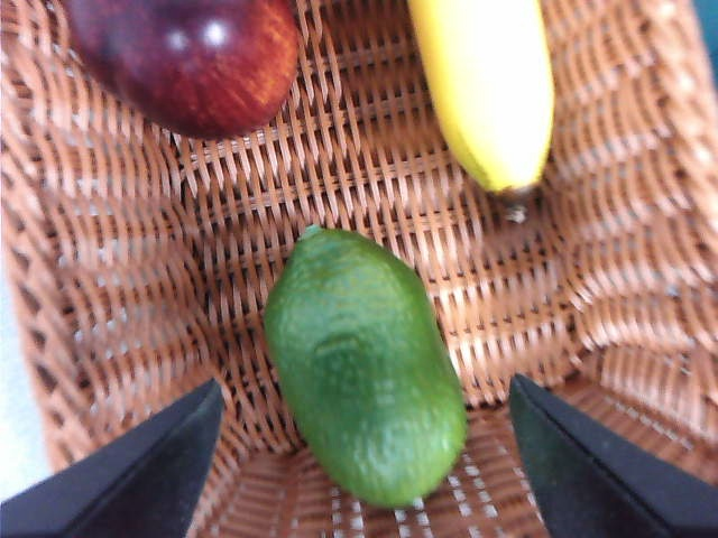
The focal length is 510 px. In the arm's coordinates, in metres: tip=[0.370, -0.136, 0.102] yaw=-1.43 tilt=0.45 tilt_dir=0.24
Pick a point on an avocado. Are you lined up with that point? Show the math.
Avocado: at (361, 364)
Spot straight below the gripper: (373, 383)
Offset right in the image: about -0.003 m
Offset up in the image: about 0.005 m
Image right, in the arm's axes = (cos(yaw), sin(yaw)) = (cos(-1.43), sin(-1.43)) = (0.140, -0.990)
Image up, in the arm's axes = (-sin(yaw), cos(yaw)) = (0.990, 0.140)
Move = offset right * image right + offset up * image up = -0.003 * (0.140, -0.990) + 0.005 * (0.990, 0.140) = (0.005, 0.004) m
Target = tip + move = (0.370, -0.136) + (0.005, 0.004) = (0.375, -0.132) m
Distance to move = sqrt(0.005^2 + 0.004^2) = 0.006 m
Lined up (within 0.02 m)? 0.006 < 0.02, so yes
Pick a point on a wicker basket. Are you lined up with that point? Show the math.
Wicker basket: at (628, 281)
Spot straight below the gripper: (373, 383)
Offset right in the image: about 0.080 m
Offset up in the image: about 0.029 m
Image right, in the arm's axes = (cos(yaw), sin(yaw)) = (cos(-1.43), sin(-1.43)) = (0.140, -0.990)
Image up, in the arm's axes = (-sin(yaw), cos(yaw)) = (0.990, 0.140)
Move = offset right * image right + offset up * image up = 0.080 * (0.140, -0.990) + 0.029 * (0.990, 0.140) = (0.040, -0.075) m
Target = tip + move = (0.370, -0.136) + (0.040, -0.075) = (0.410, -0.211) m
Distance to move = sqrt(0.040^2 + (-0.075)^2) = 0.085 m
Lined up (within 0.02 m)? 0.085 >= 0.02, so no
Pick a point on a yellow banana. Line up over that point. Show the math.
Yellow banana: at (488, 84)
Spot straight below the gripper: (373, 383)
Offset right in the image: about 0.035 m
Offset up in the image: about 0.087 m
Image right, in the arm's axes = (cos(yaw), sin(yaw)) = (cos(-1.43), sin(-1.43)) = (0.140, -0.990)
Image up, in the arm's axes = (-sin(yaw), cos(yaw)) = (0.990, 0.140)
Move = offset right * image right + offset up * image up = 0.035 * (0.140, -0.990) + 0.087 * (0.990, 0.140) = (0.091, -0.022) m
Target = tip + move = (0.370, -0.136) + (0.091, -0.022) = (0.461, -0.158) m
Distance to move = sqrt(0.091^2 + (-0.022)^2) = 0.094 m
Lined up before moving (within 0.02 m)? 0.094 >= 0.02, so no
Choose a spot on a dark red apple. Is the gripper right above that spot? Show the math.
Dark red apple: at (185, 62)
Spot straight below the gripper: (373, 383)
Offset right in the image: about -0.051 m
Offset up in the image: about 0.088 m
Image right, in the arm's axes = (cos(yaw), sin(yaw)) = (cos(-1.43), sin(-1.43)) = (0.140, -0.990)
Image up, in the arm's axes = (-sin(yaw), cos(yaw)) = (0.990, 0.140)
Move = offset right * image right + offset up * image up = -0.051 * (0.140, -0.990) + 0.088 * (0.990, 0.140) = (0.080, 0.063) m
Target = tip + move = (0.370, -0.136) + (0.080, 0.063) = (0.450, -0.073) m
Distance to move = sqrt(0.080^2 + 0.063^2) = 0.102 m
Lined up (within 0.02 m)? 0.102 >= 0.02, so no
